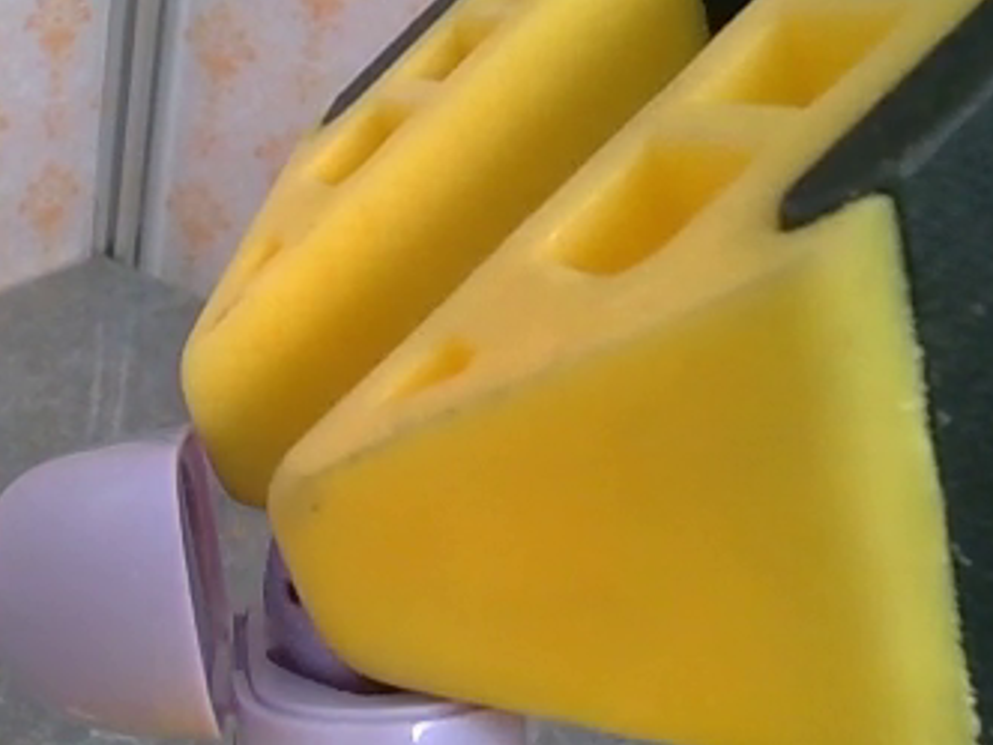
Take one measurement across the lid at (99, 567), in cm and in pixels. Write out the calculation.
Real span ≈ 1.9 cm
Opposite edges: (85, 452), (121, 731)
Span in the image = √((121 - 85)² + (731 - 452)²) = 281 px
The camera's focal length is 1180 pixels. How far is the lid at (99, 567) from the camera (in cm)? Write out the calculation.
Distance = focal length · real span / span in the image = 1180 · 1.9 / 281 = 8.0 cm
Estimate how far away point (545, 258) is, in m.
0.068
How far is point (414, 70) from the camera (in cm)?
10.9
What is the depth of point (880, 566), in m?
0.057
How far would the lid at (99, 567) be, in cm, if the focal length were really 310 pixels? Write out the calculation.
Distance = focal length · real span / span in the image = 310 · 1.9 / 281 = 2.1 cm
